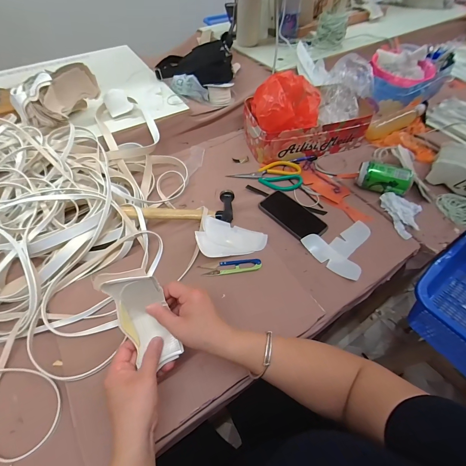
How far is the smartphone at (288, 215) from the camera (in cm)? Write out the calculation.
Opposite edges: (269, 195), (320, 235)
Physical size parallel to the image plane ≈ 14.9 cm
Size in the image = √((320 − 269)² + (235 − 195)²) = 65 px
Focal length ≈ 270 px
Depth = focal length × physical size / size in the image = 270 × 14.9 / 65 = 61.9 cm
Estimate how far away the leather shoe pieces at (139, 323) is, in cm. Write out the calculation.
Opposite edges: (109, 273), (160, 369)
Physical size parallel to the image plane ≈ 14.2 cm
Size in the image = √((160 − 109)² + (369 − 273)²) = 109 px
Depth = focal length × physical size / size in the image = 270 × 14.2 / 109 = 35.2 cm
